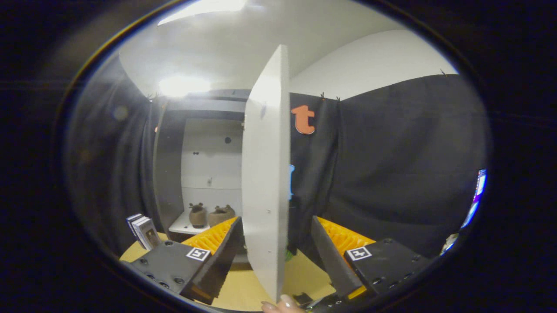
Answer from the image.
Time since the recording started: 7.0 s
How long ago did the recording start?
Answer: The recording started 7.0 s ago.
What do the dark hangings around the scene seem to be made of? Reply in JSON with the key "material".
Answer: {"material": "fabric"}
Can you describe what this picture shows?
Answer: A fisheye view shows a gripper with yellow-lined fingers in front of an upright white panel, with a white shelved unit holding brownish rounded items on the left and black curtains around it.
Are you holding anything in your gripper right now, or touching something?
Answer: A white panel stands between your open fingers, but it isn't clear that you are touching it.
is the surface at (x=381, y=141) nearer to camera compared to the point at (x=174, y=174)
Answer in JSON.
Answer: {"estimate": false}
